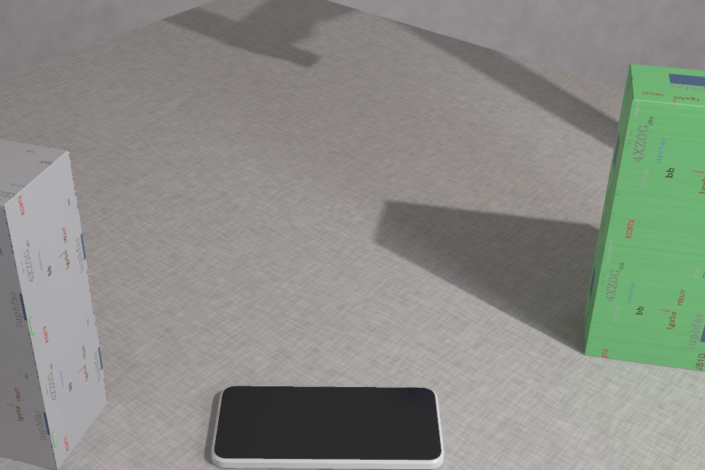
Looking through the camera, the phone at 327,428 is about 669 millimetres away.
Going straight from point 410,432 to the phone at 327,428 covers 56 millimetres.
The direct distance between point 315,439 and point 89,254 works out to 305 millimetres.
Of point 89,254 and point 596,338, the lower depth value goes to point 596,338.
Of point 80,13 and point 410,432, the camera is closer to point 410,432.
